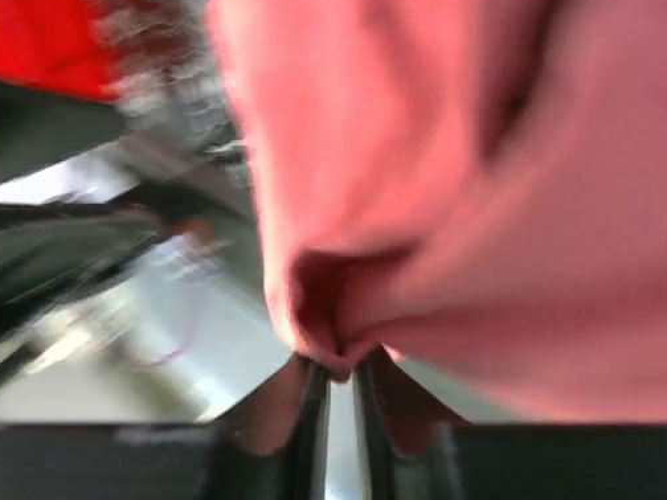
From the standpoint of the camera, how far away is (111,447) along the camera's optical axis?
0.110 ft

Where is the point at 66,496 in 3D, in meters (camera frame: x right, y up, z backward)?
(-0.016, -0.015, -0.031)

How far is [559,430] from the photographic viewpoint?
0.110 ft

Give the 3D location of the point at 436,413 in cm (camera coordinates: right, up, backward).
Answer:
(1.7, -2.7, -8.3)

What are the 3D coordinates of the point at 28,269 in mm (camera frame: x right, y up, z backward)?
(-108, -7, -184)

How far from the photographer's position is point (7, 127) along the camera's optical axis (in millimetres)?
221

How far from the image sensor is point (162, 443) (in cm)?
3.9

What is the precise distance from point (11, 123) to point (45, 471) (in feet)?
0.759

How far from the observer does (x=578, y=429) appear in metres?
0.034

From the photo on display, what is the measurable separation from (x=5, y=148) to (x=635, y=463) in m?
0.261

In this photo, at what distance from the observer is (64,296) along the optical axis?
0.202 m

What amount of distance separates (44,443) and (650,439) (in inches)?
1.56

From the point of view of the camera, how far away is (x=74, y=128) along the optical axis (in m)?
0.225

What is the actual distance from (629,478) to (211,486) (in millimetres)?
31

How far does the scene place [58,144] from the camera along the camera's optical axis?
0.232 m

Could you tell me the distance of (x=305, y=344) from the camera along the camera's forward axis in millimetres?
115
